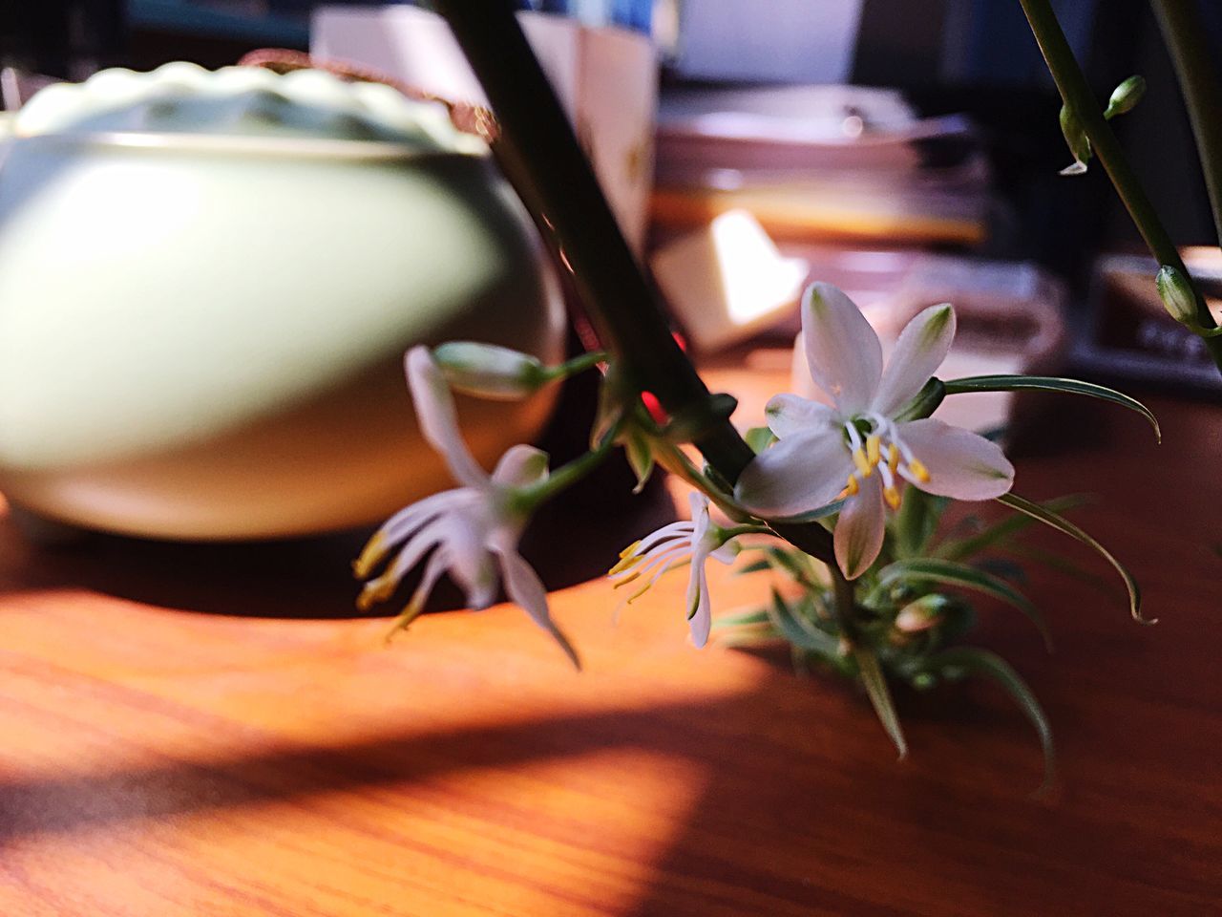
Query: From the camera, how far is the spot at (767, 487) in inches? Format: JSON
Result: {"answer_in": 4.1}
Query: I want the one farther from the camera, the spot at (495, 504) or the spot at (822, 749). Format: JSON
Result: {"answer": "spot at (822, 749)"}
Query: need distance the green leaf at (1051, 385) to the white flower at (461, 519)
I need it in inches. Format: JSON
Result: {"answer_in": 1.7}
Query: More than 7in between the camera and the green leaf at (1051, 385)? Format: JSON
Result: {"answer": false}
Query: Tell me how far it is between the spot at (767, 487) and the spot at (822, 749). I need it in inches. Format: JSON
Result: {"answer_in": 2.7}
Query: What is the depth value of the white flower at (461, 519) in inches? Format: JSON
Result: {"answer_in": 4.2}
